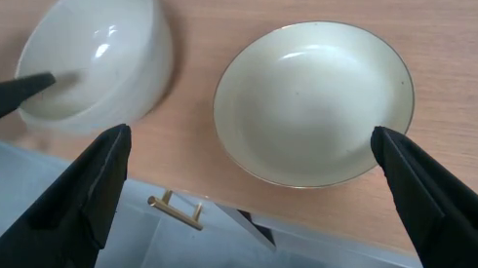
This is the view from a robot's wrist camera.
Input: Please report the distance between the lens and the deep white bowl at (99, 56). Give it in m. Round it. Answer in JSON.
Output: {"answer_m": 0.40}
Input: How wide is the shallow cream bowl at (314, 99) from the gripper's point of view? Give it in m. Round it. Answer in JSON.
Output: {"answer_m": 0.17}
